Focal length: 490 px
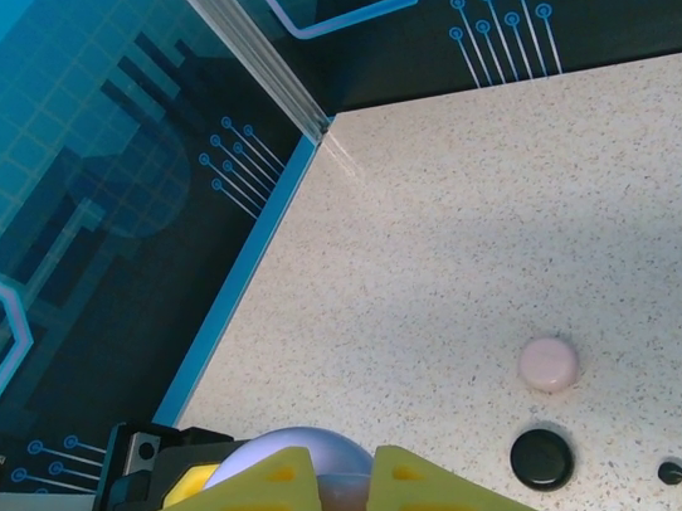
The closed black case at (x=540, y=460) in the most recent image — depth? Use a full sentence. The closed black case at (x=540, y=460) in the most recent image sits 15.4 in from the camera.
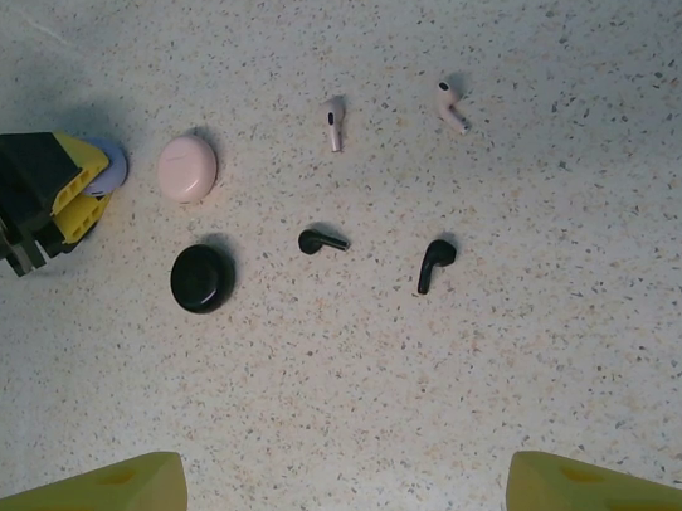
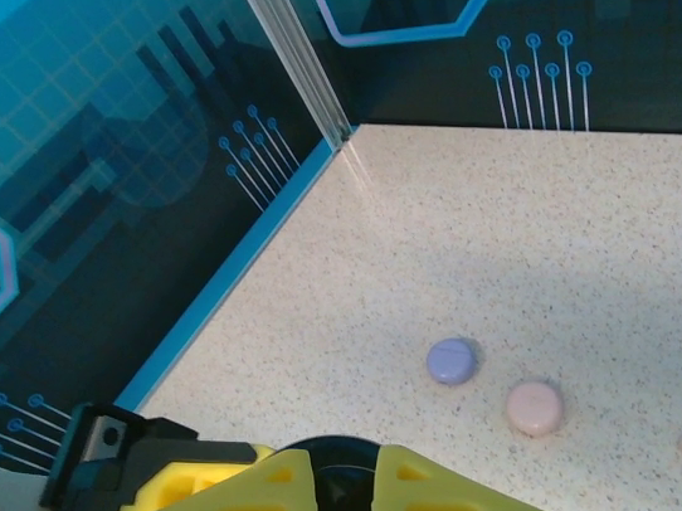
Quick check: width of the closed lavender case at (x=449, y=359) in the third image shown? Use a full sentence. A gripper closing on the closed lavender case at (x=449, y=359) in the third image shown needs an opening of about 2.0 in.
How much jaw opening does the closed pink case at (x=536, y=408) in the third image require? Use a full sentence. In reality, the closed pink case at (x=536, y=408) in the third image is 1.9 in wide.
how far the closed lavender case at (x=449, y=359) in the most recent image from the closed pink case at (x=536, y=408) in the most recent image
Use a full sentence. Between the closed lavender case at (x=449, y=359) in the most recent image and the closed pink case at (x=536, y=408) in the most recent image, the distance is 3.8 in.
